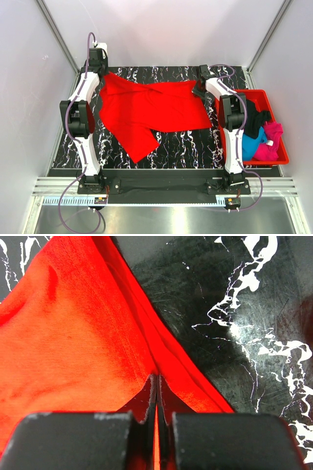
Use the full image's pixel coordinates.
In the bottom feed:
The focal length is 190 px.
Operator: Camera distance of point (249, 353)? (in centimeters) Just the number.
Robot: 13.0
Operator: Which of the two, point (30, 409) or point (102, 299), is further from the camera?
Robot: point (30, 409)
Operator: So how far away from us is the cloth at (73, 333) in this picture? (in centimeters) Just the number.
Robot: 15.4
